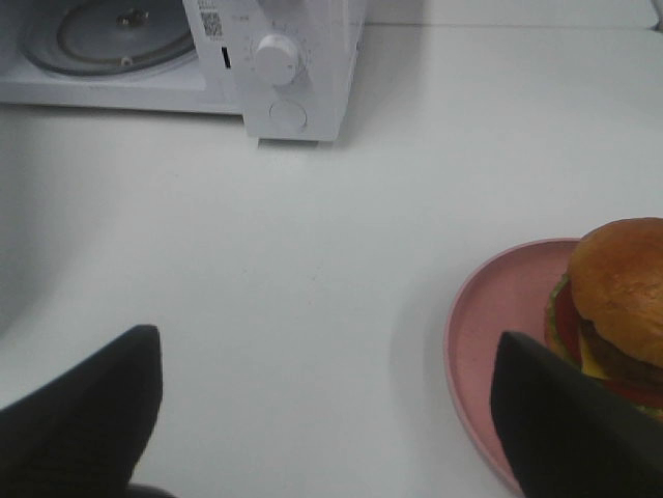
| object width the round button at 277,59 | 39 mm. |
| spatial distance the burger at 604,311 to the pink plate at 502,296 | 107 mm. |
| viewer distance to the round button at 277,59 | 429 mm. |
